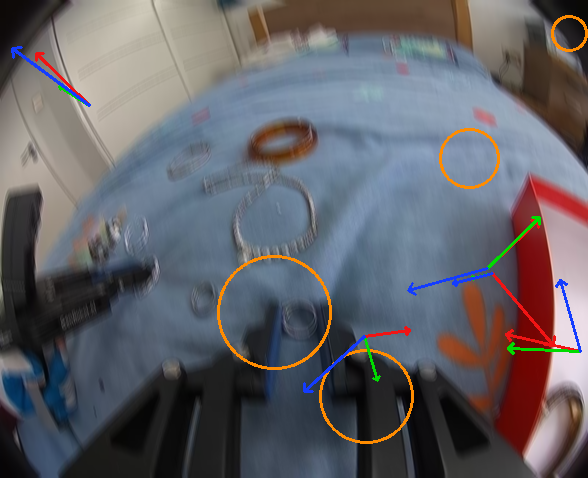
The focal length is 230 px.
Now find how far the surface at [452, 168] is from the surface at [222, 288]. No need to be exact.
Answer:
21cm
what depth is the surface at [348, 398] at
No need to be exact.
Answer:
6cm
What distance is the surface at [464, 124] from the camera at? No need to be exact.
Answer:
20cm
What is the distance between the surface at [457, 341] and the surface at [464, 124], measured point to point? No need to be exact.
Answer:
28cm
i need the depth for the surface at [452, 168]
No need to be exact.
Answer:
15cm
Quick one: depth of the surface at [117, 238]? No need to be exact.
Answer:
22cm
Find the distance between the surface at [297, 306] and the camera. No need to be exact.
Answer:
12cm
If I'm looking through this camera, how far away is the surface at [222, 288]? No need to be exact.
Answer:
14cm
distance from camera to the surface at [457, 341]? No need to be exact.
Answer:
8cm
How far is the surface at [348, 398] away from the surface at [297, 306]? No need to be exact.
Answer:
6cm
